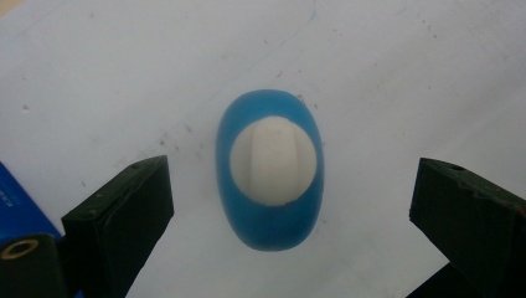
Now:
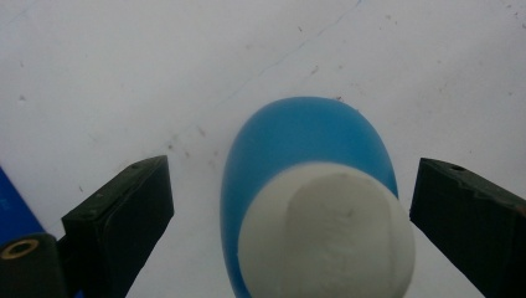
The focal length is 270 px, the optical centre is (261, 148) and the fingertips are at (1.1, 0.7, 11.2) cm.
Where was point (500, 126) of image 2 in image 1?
[425, 112]
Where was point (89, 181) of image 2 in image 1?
[91, 177]
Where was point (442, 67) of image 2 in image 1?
[378, 69]
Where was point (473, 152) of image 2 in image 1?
[406, 134]
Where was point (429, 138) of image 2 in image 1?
[373, 126]
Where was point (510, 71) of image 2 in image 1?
[428, 70]
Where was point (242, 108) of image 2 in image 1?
[221, 107]
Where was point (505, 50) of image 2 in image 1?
[423, 54]
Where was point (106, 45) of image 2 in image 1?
[100, 58]
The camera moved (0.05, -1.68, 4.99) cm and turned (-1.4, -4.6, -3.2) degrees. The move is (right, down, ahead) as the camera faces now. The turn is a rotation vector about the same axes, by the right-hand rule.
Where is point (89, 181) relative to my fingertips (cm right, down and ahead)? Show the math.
Match in image 1: (91, 177)
Lens distortion: small
Without the rotation = (91, 177) rotated by (1.4, 4.6, 3.2) degrees = (119, 161)
Shift in x = 119 − 89 = 30 px
Pixels from centre = 119 − 261 = -142 px
Depth = (focal length × move right − pixels from centre × move ahead) / shift = (270 × 0.05 − (-142) × 4.99) / 30 = (13.5 − (-708.58)) / 30 = 722.08 / 30 = 24.1 cm
Right of the camera ≈ -15.5 cm
Down from the camera ≈ 3.0 cm
From the fingertips = (right, down, depth) − fingertips = (-15.5, 3.0, 24.1) − (1.1, 0.7, 11.2) = (-16.6, 2.3, 12.9) cm
Between the fingers? no
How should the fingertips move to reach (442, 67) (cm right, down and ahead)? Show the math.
Match in image 1: (378, 69)
Lens distortion: small
Without the rotation = (378, 69) rotated by (1.4, 4.6, 3.2) degrees = (410, 66)
Shift in x = 410 − 442 = -32 px
Pixels from centre = 410 − 261 = 149 px
Depth = (focal length × move right − pixels from centre × move ahead) / shift = (270 × 0.05 − 149 × 4.99) / (-32) = (13.5 − 743.51) / (-32) = -730.01 / (-32) = 22.8 cm
Right of the camera = (x − centre x) × depth / focal length = (442 − 261) × 22.8 / 270 = 15.3 cm
Down from the camera = (y − centre y) × depth / focal length = (67 − 148) × 22.8 / 270 = -6.8 cm
From the fingertips = (right, down, depth) − fingertips = (15.3, -6.8, 22.8) − (1.1, 0.7, 11.2) = (14.2, -7.5, 11.6) cm
Between the fingers? no
